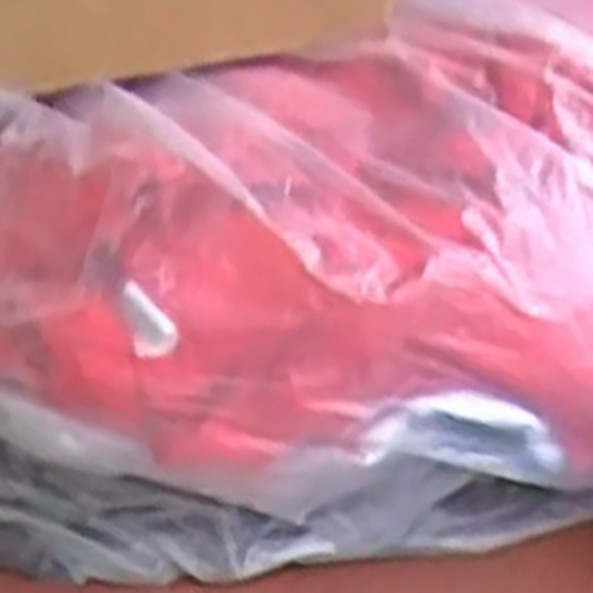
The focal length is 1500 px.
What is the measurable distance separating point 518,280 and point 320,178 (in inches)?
4.15

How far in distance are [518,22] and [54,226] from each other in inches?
11.10

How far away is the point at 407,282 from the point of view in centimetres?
66.3

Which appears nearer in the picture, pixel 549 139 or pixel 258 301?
pixel 258 301

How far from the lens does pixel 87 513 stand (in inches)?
29.29

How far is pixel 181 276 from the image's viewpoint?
0.668 metres

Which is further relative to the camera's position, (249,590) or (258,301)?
(249,590)

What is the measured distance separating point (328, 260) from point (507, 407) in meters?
0.119

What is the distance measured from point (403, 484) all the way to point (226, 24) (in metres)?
0.252

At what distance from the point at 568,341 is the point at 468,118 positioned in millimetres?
124

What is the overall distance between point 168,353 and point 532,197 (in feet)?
0.632

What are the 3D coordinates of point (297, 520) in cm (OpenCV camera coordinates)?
(0.1, 11.0, 73.5)

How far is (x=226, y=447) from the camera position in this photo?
68.8cm

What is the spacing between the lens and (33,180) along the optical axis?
0.691 meters

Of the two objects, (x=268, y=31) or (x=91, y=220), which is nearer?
(x=91, y=220)

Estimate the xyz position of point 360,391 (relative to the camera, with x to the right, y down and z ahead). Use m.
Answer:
(0.029, 0.044, 0.682)

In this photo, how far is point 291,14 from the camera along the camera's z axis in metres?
0.769

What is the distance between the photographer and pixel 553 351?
2.343ft

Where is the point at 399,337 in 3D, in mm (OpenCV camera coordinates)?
(46, 19, 673)

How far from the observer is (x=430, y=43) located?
0.788 metres

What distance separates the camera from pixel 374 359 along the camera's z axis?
0.676 meters
